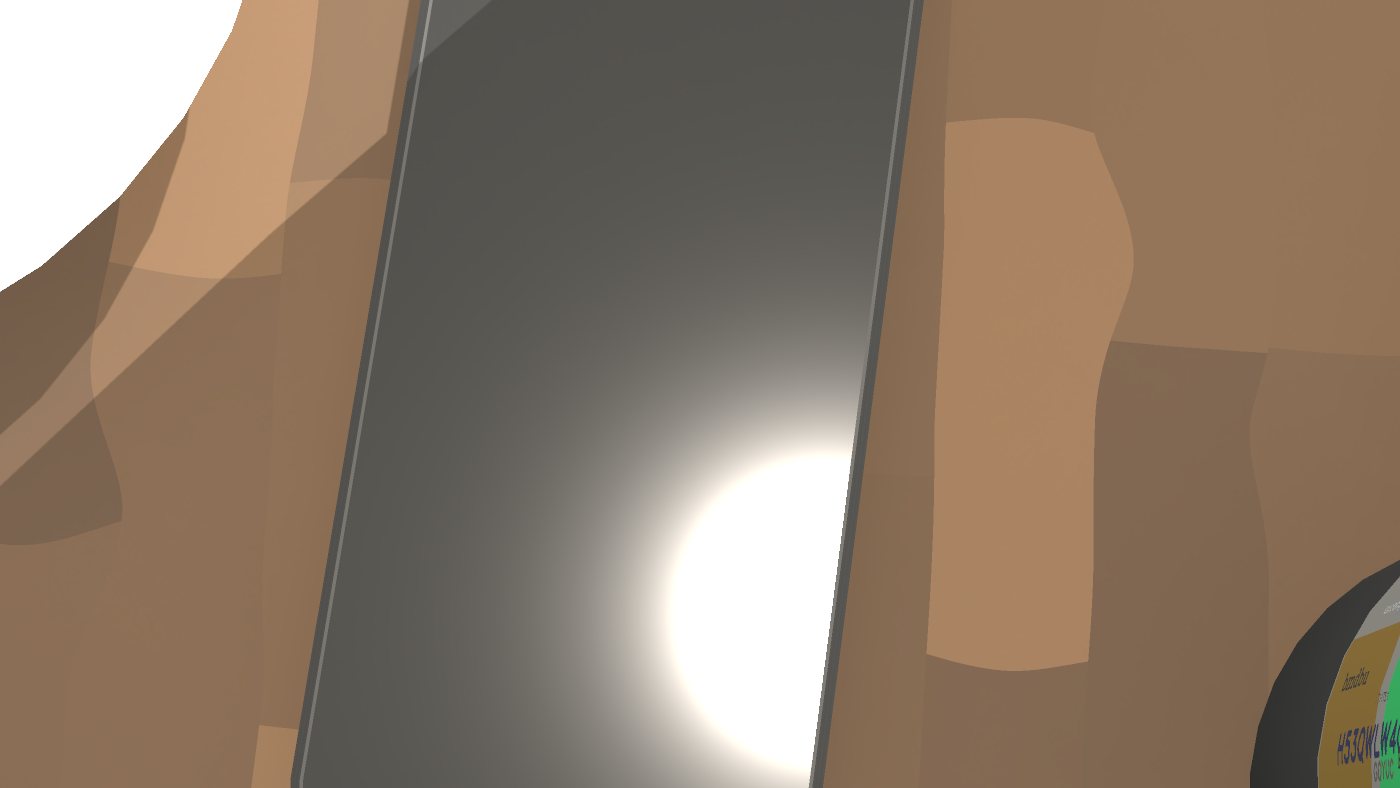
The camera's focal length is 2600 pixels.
The spot at 1270,311 appears at a camera distance of 14.8in.
The z-distance from the camera to the spot at 1362,478 is 14.7in.
From the look of it, the spot at 1135,447 is 14.7in from the camera.
Seen from the camera, the spot at 743,318 lies at a depth of 14.5in.
The spot at 729,552 has a depth from the camera of 14.2in.
Taking depth into account, the spot at 1135,447 and the spot at 729,552 are 2.4in apart.
